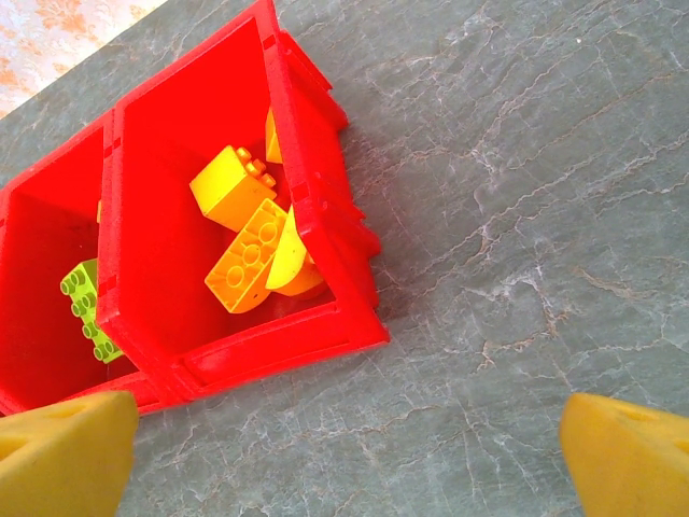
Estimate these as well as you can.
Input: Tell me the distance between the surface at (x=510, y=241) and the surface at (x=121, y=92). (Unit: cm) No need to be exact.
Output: About 41 cm apart.
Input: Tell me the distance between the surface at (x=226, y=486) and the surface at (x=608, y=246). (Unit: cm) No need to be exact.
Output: About 24 cm apart.
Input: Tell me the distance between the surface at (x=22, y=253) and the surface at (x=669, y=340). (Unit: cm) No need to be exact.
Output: About 37 cm apart.
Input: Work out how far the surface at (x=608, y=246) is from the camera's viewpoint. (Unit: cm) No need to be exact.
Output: Maybe 18 cm.
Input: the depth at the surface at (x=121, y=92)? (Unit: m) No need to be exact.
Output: About 0.42 m from the camera.
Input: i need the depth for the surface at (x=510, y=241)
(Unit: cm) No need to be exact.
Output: About 20 cm from the camera.
